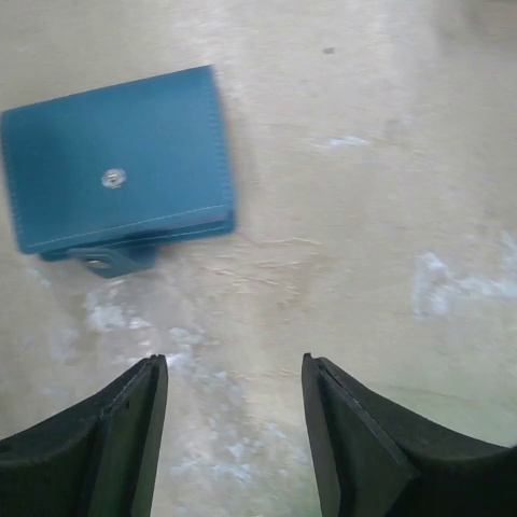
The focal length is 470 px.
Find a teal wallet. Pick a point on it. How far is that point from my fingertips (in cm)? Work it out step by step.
Where the fingertips would meet: pixel (233, 379), depth ≈ 14.6 cm
Teal wallet: pixel (116, 158), depth ≈ 21.2 cm
Ahead = object depth − fingertip depth = 21.2 − 14.6 = 6.6 cm
Right of the fingertips ≈ -5.4 cm
Down from the fingertips ≈ -8.4 cm
Distance = √(ahead² + right² + down²) = √(6.6² + (-5.4)² + (-8.4)²) = 12.0 cm
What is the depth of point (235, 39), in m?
0.231
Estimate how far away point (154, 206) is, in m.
0.209
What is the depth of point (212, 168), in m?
0.207
